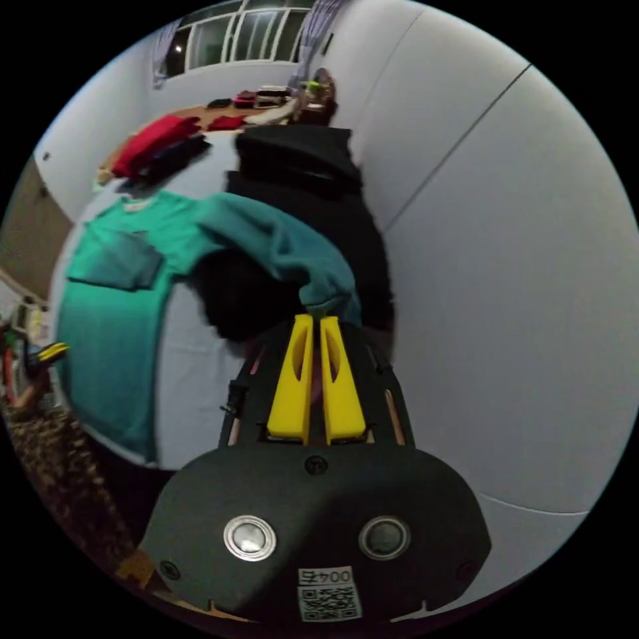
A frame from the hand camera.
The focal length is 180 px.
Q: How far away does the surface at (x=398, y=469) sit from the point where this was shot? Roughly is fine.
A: That's 42 mm.
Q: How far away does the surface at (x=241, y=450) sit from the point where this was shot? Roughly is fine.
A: That's 47 mm.
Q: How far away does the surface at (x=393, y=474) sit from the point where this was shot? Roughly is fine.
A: That's 41 mm.
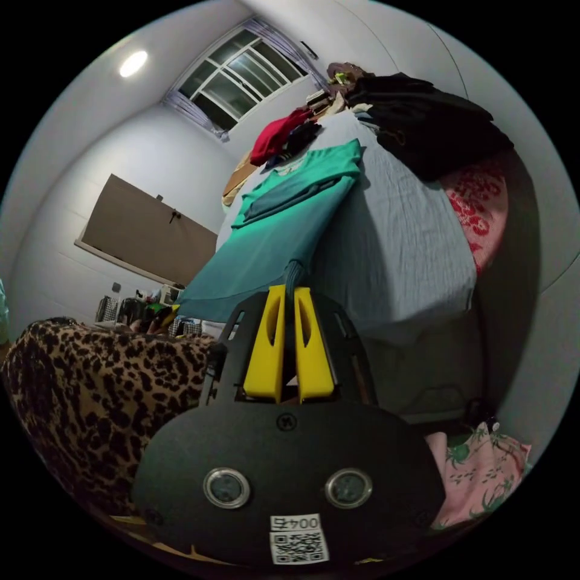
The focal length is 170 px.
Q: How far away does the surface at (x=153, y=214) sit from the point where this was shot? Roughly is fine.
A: That's 1494 mm.
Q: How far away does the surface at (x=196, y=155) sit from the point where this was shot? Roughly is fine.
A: That's 2379 mm.
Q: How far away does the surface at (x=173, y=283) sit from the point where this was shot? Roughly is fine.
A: That's 2002 mm.
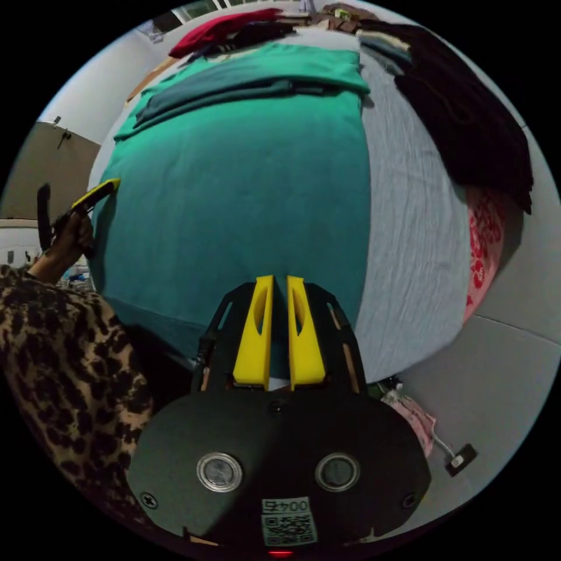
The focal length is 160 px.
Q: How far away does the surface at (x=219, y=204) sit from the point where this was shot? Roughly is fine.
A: That's 176 mm.
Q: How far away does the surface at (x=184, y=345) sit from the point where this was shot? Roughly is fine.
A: That's 193 mm.
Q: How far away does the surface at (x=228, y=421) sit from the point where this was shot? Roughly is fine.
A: That's 40 mm.
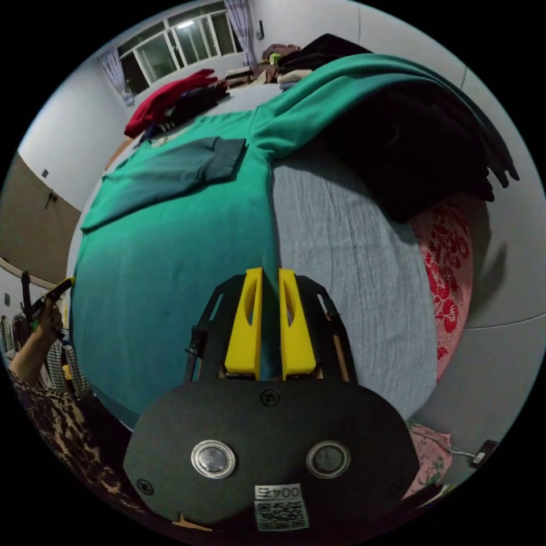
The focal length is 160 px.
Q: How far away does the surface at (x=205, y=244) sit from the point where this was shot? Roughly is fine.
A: That's 191 mm.
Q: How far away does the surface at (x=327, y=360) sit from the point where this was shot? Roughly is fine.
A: That's 62 mm.
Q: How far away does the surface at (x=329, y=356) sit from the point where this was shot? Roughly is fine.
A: That's 63 mm.
